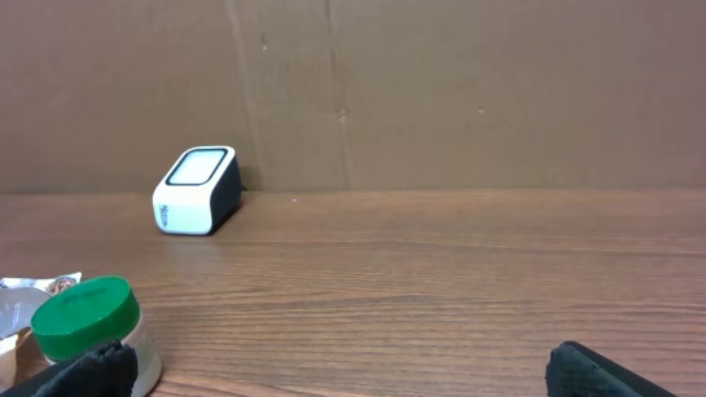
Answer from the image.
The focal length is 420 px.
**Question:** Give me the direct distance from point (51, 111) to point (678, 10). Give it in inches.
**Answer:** 37.1 inches

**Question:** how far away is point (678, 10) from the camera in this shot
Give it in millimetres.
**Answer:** 475 millimetres

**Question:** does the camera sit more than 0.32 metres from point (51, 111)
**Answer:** Yes

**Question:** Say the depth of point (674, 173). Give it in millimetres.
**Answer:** 549 millimetres

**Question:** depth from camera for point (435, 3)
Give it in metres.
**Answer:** 0.526 metres

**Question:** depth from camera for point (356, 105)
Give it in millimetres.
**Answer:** 602 millimetres

